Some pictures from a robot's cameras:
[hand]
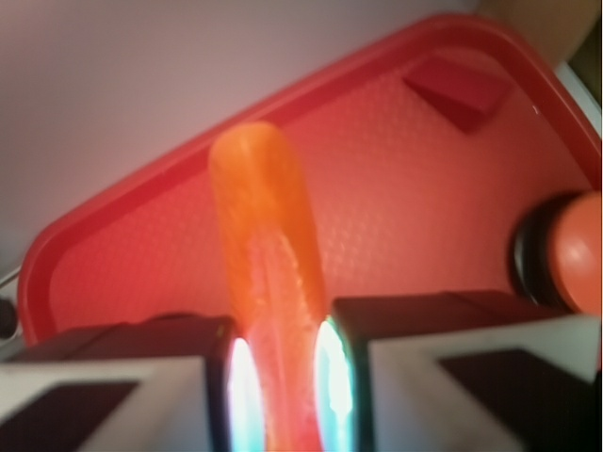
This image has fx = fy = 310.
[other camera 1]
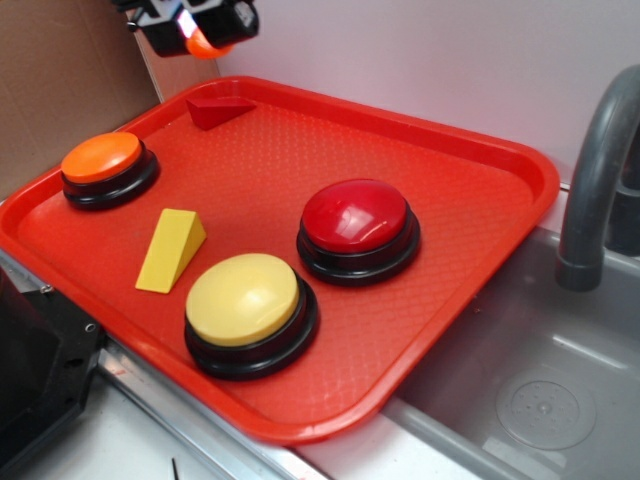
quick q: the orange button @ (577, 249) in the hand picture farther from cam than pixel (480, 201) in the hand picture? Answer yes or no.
no
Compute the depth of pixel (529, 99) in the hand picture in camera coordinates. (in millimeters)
199 millimeters
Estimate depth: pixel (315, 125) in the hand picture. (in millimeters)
216 millimeters
